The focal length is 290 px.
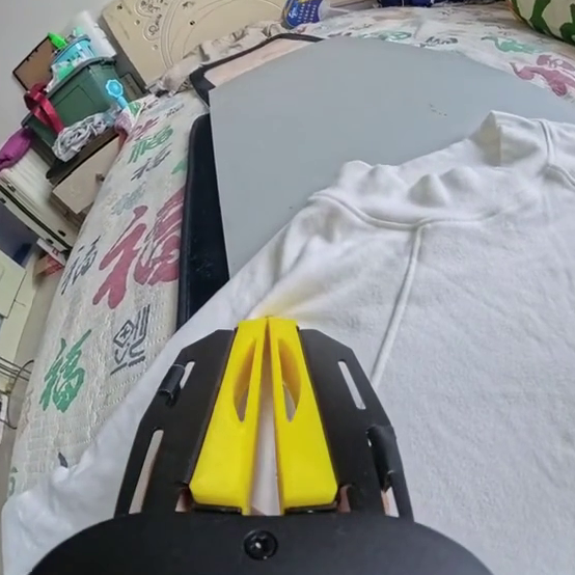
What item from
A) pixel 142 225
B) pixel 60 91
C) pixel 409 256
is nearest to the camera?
pixel 409 256

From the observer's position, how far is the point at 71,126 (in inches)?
46.04

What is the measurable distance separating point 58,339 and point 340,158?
1.501 ft

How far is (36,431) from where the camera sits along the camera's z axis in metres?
0.259

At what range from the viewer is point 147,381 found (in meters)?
0.215

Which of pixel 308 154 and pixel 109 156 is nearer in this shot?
pixel 308 154

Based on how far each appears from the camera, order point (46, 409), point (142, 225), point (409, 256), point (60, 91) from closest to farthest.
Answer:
point (409, 256)
point (46, 409)
point (142, 225)
point (60, 91)

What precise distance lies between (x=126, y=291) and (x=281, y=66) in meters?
0.726

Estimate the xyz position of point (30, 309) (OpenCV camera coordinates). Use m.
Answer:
(-1.976, 0.128, 1.701)

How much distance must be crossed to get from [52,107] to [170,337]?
5.630ft

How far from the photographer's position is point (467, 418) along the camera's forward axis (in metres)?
0.123

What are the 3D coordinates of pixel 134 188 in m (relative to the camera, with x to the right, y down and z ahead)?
(-0.325, -0.219, 0.557)

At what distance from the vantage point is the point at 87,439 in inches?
8.68

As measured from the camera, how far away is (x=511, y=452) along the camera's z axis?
105 mm

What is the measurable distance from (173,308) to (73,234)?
1.940 meters

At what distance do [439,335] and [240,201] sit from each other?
24.5 cm

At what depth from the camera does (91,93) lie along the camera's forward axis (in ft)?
3.592

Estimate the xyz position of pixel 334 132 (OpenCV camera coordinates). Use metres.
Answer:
(0.061, -0.195, 0.338)

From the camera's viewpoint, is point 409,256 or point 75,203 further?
point 75,203

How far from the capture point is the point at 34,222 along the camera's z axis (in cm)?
148.1

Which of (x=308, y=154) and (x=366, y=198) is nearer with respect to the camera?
(x=366, y=198)

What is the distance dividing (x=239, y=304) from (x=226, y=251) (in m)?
0.073

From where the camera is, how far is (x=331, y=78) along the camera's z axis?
0.480 metres
